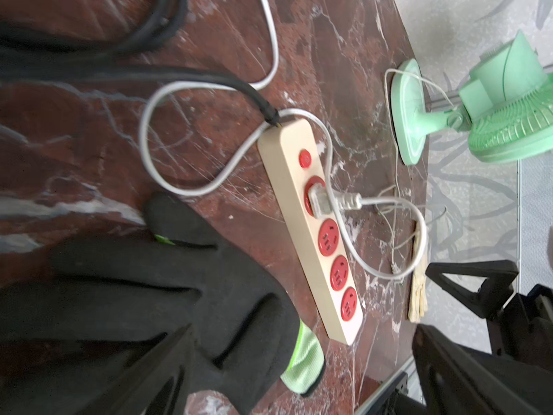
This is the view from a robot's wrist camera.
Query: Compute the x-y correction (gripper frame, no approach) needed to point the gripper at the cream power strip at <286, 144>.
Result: Left by 1.5 cm; up by 4.4 cm.
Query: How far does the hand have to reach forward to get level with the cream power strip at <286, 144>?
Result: 13.0 cm.
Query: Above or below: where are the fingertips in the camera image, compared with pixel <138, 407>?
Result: Above.
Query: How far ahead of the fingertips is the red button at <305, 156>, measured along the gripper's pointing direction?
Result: 14.1 cm.
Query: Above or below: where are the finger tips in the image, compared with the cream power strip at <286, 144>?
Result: Below.
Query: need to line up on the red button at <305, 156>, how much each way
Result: Right by 0.0 cm; up by 3.2 cm.
